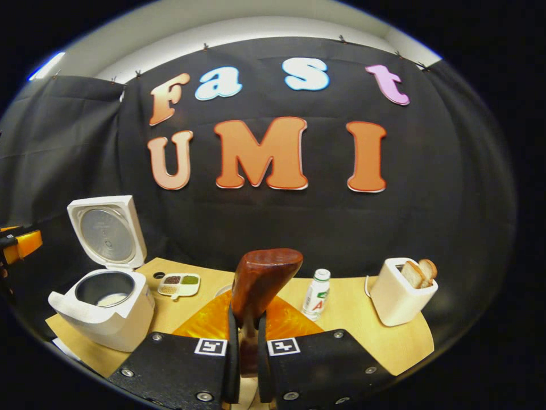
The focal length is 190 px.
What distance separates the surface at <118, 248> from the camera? 35.7 centimetres.
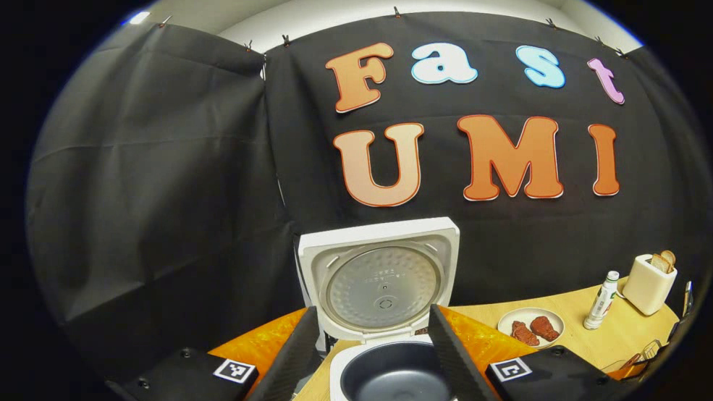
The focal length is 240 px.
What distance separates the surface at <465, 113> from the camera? 64.7 centimetres.
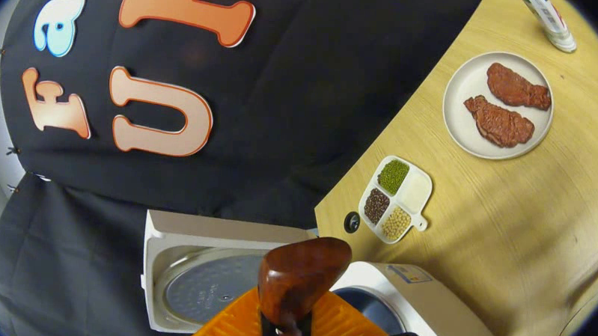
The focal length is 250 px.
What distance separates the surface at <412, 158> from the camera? 46.8 centimetres.
